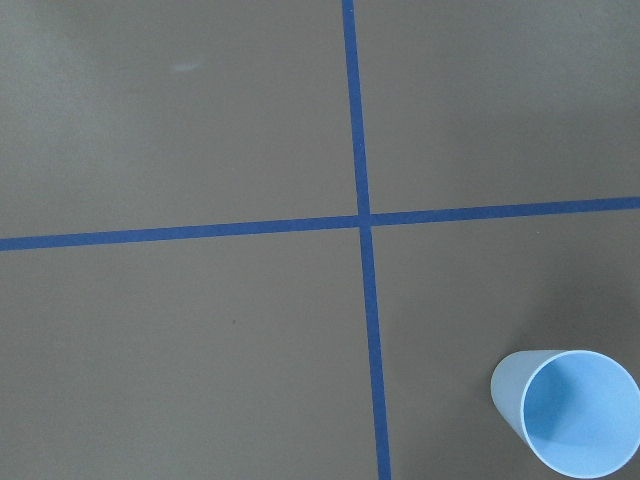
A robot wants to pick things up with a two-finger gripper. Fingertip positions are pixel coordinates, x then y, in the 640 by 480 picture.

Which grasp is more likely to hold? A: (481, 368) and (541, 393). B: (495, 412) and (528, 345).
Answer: A

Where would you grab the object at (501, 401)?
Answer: [[489, 374], [530, 390]]

